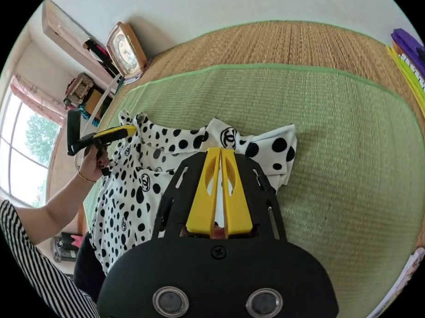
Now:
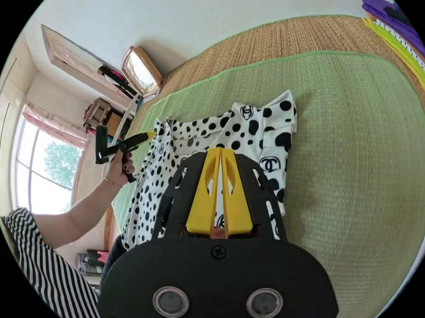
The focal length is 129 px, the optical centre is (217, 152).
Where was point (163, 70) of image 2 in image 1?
[150, 52]
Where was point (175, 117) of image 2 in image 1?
[148, 113]
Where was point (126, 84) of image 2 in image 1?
[110, 62]
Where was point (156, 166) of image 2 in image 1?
[120, 169]
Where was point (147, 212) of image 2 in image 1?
[111, 218]
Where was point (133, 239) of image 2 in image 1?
[99, 242]
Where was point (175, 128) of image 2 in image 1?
[145, 128]
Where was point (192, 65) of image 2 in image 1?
[180, 52]
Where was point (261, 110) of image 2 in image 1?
[246, 142]
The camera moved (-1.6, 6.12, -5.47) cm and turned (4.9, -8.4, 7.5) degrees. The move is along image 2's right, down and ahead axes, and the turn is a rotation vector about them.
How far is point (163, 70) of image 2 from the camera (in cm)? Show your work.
Match in image 1: (150, 52)
Lens distortion: too large to triangulate
Depth by eye ≈ 69.9 cm
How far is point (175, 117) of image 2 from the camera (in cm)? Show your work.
Match in image 1: (148, 113)
Lens distortion: too large to triangulate
Depth by eye ≈ 41.8 cm
